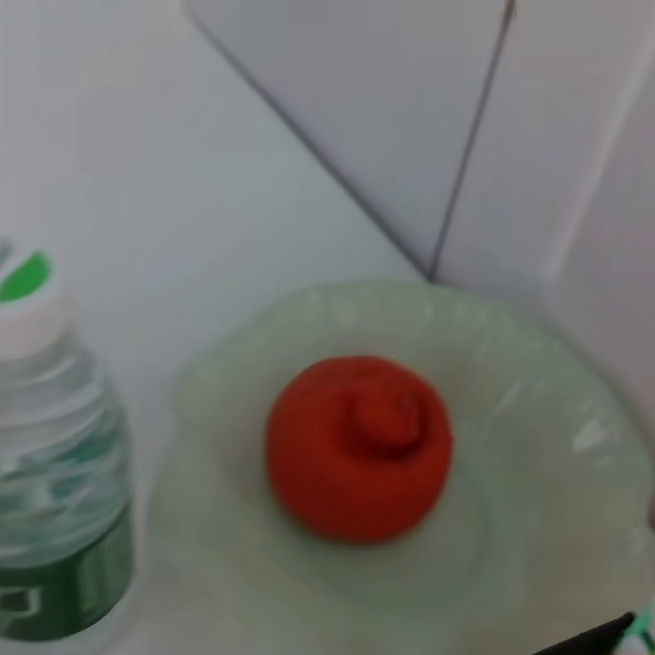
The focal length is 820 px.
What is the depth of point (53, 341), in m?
0.222
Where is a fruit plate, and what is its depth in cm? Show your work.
Position in the image: (564, 547)
Endpoints: (168, 468), (650, 468)
Size in the image = 650 - 168 = 482 px
Physical size ≈ 21.8 cm
Distance from the camera = focal length * physical size / size in the image = 820 * 21.8 / 482 = 37.1 cm
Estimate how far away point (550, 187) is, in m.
0.428
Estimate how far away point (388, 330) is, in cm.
42.4
